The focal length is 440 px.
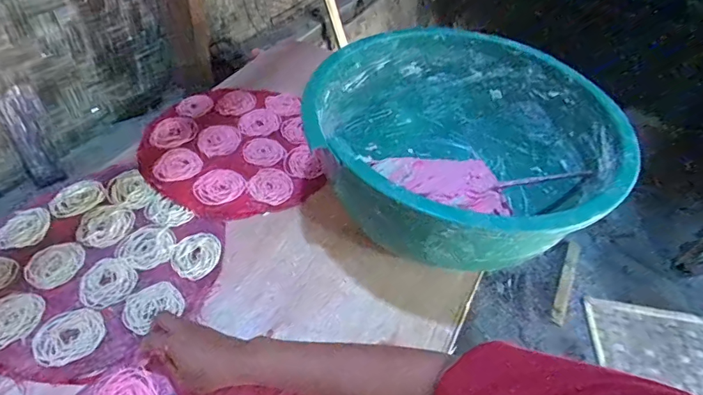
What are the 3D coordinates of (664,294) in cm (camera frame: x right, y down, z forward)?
(137.5, 42.7, 193.9)

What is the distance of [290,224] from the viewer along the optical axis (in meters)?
0.72

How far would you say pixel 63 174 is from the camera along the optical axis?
88.7 centimetres

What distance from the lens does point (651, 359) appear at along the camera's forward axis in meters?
1.31

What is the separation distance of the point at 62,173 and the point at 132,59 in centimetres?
28.5

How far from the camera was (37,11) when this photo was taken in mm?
762

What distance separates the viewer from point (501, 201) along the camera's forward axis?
65.8 centimetres

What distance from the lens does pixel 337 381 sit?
1.590 ft

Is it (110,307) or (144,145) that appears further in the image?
(144,145)

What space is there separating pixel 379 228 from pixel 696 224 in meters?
1.65

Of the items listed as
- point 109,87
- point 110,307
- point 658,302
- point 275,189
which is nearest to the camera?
point 110,307

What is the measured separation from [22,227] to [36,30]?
14.03 inches

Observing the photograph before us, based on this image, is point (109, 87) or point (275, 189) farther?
point (109, 87)

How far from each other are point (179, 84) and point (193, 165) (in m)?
0.38

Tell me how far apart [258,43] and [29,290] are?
0.88 m

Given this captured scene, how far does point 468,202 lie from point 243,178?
0.38 m

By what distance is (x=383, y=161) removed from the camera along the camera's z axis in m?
0.81

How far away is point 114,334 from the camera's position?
0.57m

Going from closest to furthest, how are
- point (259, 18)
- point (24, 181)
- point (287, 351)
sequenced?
point (287, 351) < point (24, 181) < point (259, 18)

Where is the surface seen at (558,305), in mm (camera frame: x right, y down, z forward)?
(827, 432, 1764)

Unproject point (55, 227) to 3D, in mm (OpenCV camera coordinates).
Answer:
(-452, 45, 675)

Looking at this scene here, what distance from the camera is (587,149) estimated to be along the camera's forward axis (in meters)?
0.69

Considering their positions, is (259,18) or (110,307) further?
(259,18)
